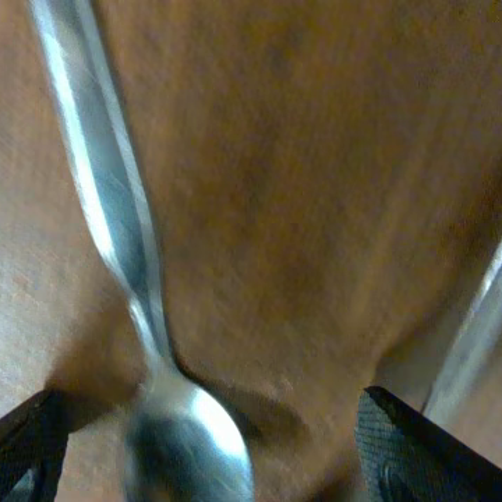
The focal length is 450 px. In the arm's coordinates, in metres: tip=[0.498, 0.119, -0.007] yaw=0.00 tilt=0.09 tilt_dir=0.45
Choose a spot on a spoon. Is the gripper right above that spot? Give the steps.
Spoon: at (187, 462)
Where the gripper would land: (209, 402)
Gap right in the image ≈ -0.005 m
Gap up in the image ≈ -0.017 m
Image right, in the arm's axes = (cos(yaw), sin(yaw)) = (cos(0.00), sin(0.00)) = (1.000, 0.000)
Image up, in the arm's axes = (-sin(yaw), cos(yaw)) = (0.000, 1.000)
Move = gap right × image right + gap up × image up = -0.005 × (1.000, 0.000) + (-0.017) × (0.000, 1.000) = (-0.005, -0.017) m
Target = tip + move = (0.498, 0.119) + (-0.005, -0.017) = (0.493, 0.102) m
Length of the move = √((-0.005)² + (-0.017)²) = 0.018 m
Lined up (within 0.02 m)? 0.018 < 0.02, so yes
